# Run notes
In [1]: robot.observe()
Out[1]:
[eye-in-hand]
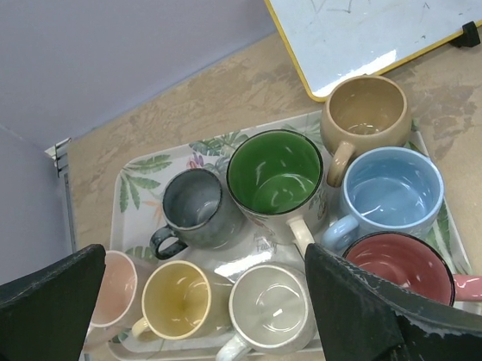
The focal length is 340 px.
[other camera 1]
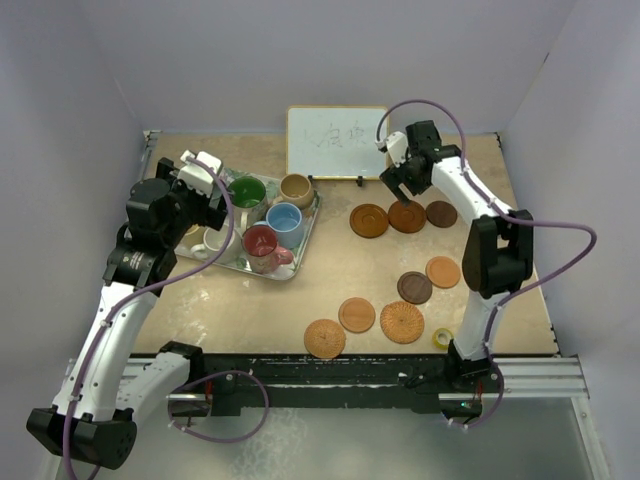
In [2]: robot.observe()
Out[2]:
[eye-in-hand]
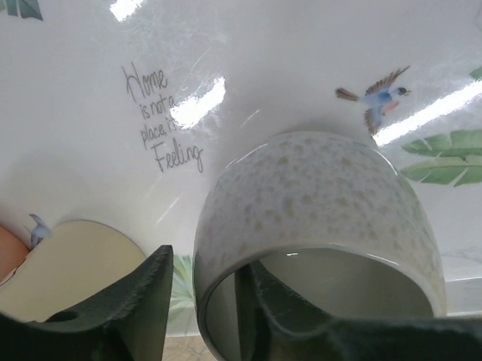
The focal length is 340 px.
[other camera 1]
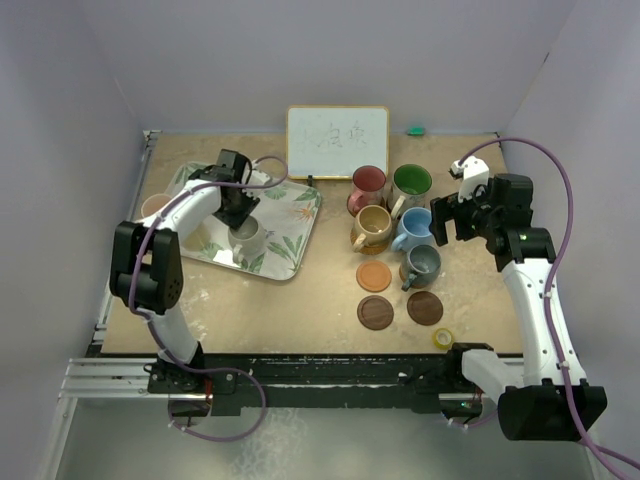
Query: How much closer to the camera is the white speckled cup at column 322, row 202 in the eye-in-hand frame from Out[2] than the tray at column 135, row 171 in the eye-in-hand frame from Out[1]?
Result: 17.9 inches
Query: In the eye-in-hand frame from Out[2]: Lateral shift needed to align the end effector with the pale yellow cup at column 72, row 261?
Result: 3.0 inches to the left
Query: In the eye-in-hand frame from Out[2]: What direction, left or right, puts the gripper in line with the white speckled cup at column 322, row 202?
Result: Right
